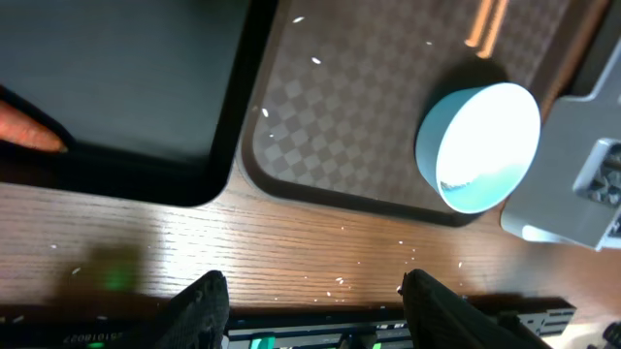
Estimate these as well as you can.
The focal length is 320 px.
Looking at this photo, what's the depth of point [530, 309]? 19.0 inches
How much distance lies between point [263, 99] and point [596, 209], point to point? 13.3 inches
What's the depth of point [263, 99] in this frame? 9.3 inches
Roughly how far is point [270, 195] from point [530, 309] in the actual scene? 18.7 inches
